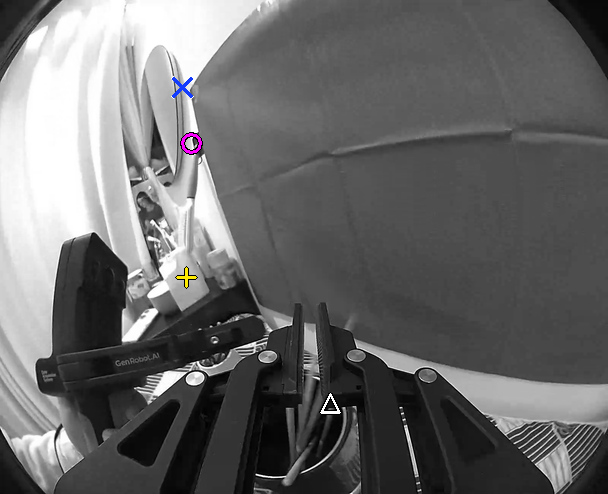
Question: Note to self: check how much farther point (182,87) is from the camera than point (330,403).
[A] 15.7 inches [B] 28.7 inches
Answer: [A] 15.7 inches

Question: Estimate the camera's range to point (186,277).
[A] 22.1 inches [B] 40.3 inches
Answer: [A] 22.1 inches

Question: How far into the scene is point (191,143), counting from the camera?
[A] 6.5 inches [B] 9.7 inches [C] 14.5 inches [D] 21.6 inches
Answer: [D] 21.6 inches

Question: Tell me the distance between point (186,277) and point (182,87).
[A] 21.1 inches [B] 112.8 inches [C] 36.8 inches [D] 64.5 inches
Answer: [A] 21.1 inches

